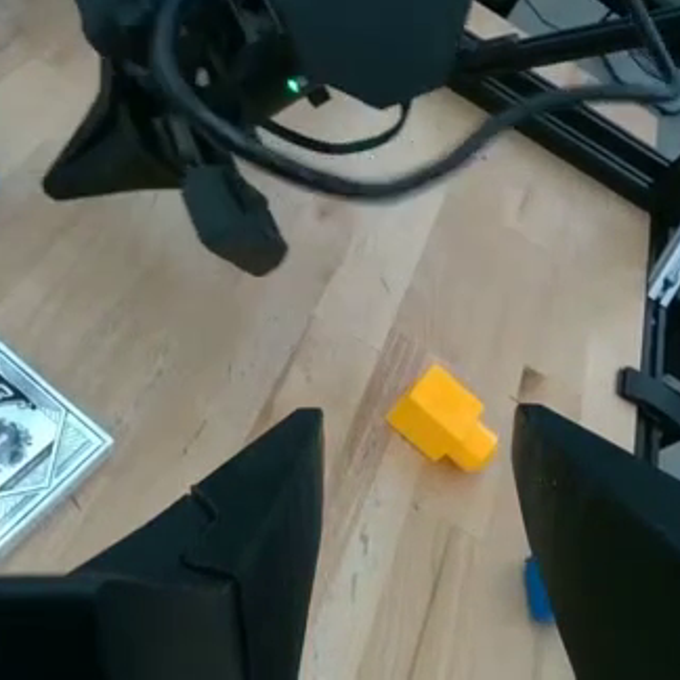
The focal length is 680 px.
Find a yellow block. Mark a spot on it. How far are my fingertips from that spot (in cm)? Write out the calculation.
Where the fingertips would meet: at (414, 428), depth ≈ 11.0 cm
Yellow block: at (441, 418), depth ≈ 36.4 cm
Forward = object depth − fingertip depth = 36.4 − 11.0 = 25.4 cm
Right of the fingertips ≈ 3.8 cm
Down from the fingertips ≈ 4.0 cm
Straight-line distance = √(forward² + right² + down²) = √(25.4² + 3.8² + 4.0²) = 26.0 cm
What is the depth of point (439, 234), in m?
0.491
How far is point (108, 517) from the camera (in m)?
0.299
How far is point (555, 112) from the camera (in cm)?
62.5
